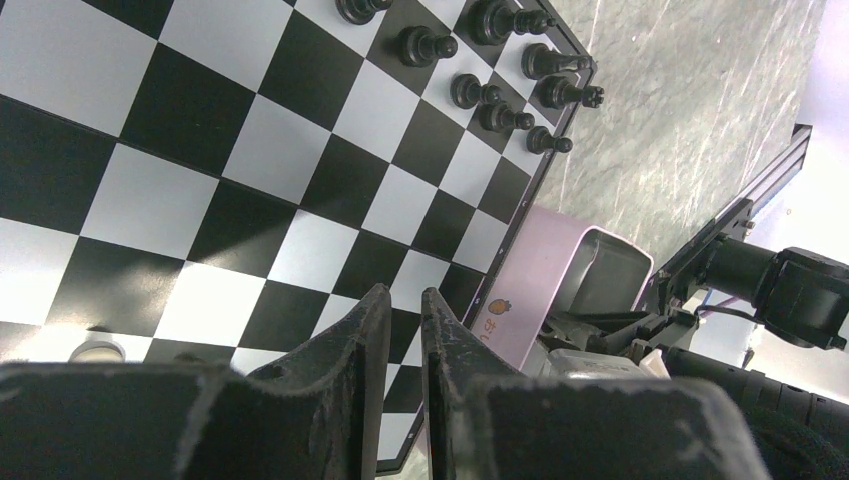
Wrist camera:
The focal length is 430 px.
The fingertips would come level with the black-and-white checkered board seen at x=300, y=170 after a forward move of 4.7 centimetres.
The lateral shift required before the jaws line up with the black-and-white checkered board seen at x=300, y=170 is 4.2 centimetres to the left.
